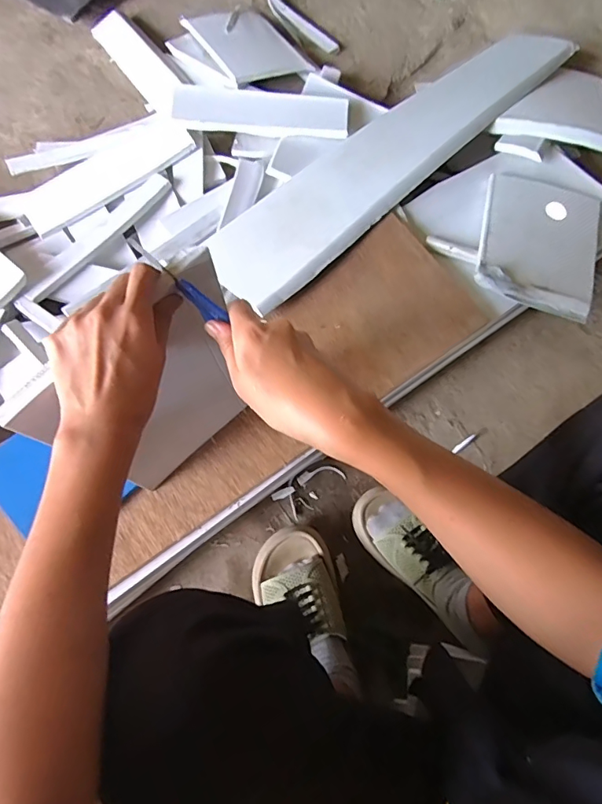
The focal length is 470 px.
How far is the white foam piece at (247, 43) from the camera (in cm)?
85.1
